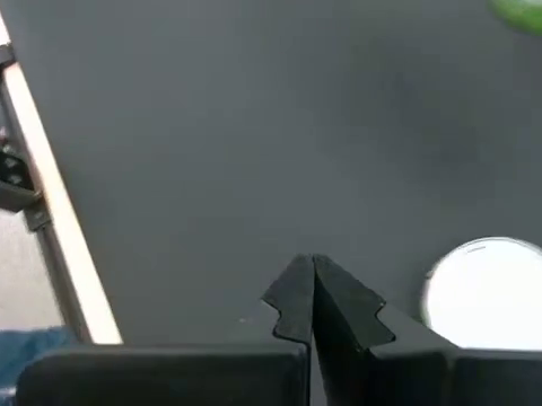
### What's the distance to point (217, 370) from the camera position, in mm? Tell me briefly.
Seen from the camera, point (217, 370) lies at a depth of 34 millimeters.

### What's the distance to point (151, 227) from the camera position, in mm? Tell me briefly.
Seen from the camera, point (151, 227) lies at a depth of 306 millimeters.

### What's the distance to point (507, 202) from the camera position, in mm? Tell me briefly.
Seen from the camera, point (507, 202) lies at a depth of 258 millimeters.

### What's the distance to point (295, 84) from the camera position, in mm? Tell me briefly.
Seen from the camera, point (295, 84) lies at a depth of 318 millimeters.

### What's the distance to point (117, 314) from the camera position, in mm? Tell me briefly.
Seen from the camera, point (117, 314) lies at a depth of 291 millimeters.

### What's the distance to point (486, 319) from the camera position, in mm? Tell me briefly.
Seen from the camera, point (486, 319) lies at a depth of 210 millimeters.

